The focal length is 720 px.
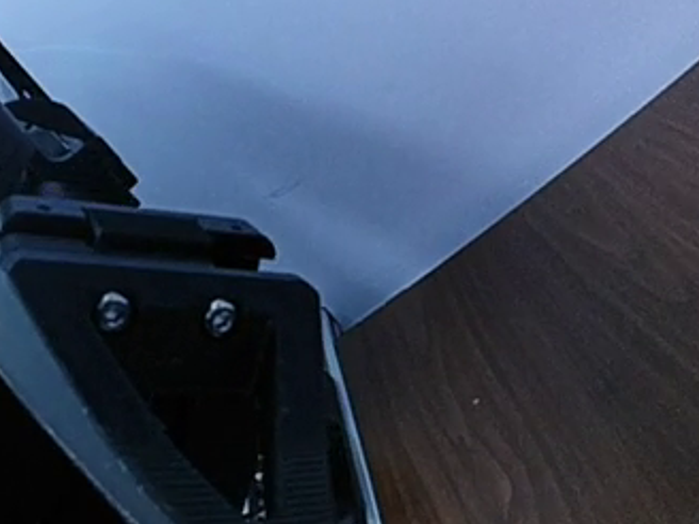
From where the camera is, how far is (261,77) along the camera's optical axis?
2.212 feet

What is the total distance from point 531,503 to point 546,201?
1.091 ft

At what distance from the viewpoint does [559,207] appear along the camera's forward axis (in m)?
0.67

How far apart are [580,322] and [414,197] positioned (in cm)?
26.0

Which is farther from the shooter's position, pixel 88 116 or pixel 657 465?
pixel 88 116

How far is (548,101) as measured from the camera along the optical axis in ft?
2.41

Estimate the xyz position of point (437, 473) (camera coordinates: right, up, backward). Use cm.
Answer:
(6.8, -15.6, -52.1)

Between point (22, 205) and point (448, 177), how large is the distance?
641 mm

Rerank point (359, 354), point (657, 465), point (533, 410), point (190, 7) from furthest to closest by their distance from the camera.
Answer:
point (359, 354) → point (190, 7) → point (533, 410) → point (657, 465)

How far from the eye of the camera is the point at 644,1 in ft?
2.33

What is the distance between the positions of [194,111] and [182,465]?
61.3cm

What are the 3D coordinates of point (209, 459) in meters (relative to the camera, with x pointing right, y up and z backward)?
(-0.028, -0.041, -0.143)

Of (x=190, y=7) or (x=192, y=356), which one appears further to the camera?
(x=190, y=7)

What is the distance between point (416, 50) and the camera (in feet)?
2.26

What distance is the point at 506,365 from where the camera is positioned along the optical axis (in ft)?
1.85

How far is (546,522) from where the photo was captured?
43.2 centimetres

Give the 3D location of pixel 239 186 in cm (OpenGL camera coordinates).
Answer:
(-10.9, 7.6, -71.4)

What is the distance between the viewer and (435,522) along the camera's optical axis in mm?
487

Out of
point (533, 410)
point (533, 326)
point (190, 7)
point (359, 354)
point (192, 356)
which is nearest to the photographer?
point (192, 356)

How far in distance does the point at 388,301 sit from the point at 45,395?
0.64m

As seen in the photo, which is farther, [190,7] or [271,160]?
[271,160]

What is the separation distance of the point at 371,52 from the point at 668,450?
453 mm

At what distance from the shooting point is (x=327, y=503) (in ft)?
0.34
